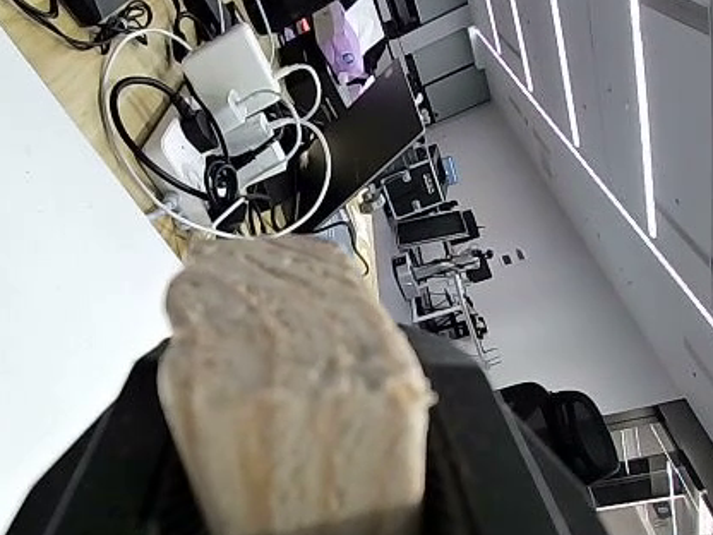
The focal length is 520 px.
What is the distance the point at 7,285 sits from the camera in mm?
270

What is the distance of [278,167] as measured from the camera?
56.8 cm

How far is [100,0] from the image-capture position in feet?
1.48

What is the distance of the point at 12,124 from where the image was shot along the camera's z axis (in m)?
0.32

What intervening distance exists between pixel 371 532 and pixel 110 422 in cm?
3.4

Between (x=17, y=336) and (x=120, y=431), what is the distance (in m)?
0.26

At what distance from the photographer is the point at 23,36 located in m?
0.38

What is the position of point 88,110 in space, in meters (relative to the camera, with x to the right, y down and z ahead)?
(-0.216, -0.125, 0.418)

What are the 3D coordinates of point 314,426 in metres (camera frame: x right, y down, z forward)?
(-0.005, 0.017, 0.054)

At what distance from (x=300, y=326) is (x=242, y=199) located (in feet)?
1.69

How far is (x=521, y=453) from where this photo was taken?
0.06 m

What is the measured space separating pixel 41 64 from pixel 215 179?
0.548 ft

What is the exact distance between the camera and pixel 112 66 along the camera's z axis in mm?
473

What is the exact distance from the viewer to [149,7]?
57.8cm

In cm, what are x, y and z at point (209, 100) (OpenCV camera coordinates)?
(-14.5, -16.3, 52.1)

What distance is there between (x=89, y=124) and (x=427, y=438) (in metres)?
0.44

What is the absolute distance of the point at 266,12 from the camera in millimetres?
1007
